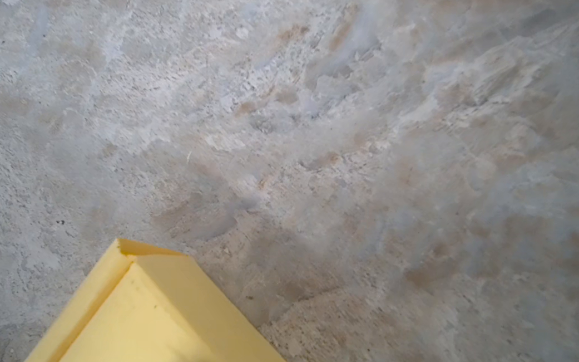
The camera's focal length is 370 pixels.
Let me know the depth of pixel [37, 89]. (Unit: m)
Around 0.187 m.

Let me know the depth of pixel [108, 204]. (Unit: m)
Around 0.163 m.

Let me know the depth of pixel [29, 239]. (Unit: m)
Around 0.170 m.

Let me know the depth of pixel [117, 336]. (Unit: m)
Around 0.101 m.

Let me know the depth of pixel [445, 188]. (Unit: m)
Around 0.131 m.

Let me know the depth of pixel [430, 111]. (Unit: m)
Around 0.137 m.

